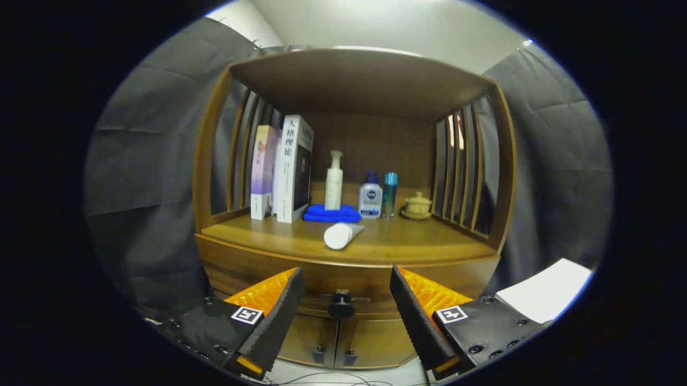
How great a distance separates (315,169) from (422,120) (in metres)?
0.389

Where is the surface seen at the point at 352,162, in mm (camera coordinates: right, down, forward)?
(26, -107, 542)

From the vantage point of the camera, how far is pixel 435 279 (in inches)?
8.11

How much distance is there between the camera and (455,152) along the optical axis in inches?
15.47

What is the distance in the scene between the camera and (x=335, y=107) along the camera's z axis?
0.486 metres

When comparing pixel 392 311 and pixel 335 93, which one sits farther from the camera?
pixel 335 93

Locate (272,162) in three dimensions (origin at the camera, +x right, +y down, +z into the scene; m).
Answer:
(-0.159, -0.078, 0.382)

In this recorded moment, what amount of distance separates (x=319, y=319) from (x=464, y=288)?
0.765ft

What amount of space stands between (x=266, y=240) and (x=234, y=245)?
0.179 feet

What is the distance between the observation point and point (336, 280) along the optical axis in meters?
0.212

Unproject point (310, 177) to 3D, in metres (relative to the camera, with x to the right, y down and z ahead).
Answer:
(-0.100, -0.054, 0.549)

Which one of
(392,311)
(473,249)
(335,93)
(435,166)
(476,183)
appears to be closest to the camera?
(392,311)

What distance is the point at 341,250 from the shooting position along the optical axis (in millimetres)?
250

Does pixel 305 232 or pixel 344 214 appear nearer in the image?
pixel 305 232

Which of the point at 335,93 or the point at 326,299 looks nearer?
the point at 326,299

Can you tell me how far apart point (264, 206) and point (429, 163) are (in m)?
0.491

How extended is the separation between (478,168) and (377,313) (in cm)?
35.8

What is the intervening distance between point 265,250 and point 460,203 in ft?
1.341

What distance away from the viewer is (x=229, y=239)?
237 mm

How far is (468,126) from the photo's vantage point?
13.15 inches

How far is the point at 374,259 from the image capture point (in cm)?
22.3

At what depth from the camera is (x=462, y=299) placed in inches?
2.86

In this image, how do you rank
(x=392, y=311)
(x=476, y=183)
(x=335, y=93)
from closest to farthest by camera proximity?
(x=392, y=311)
(x=476, y=183)
(x=335, y=93)
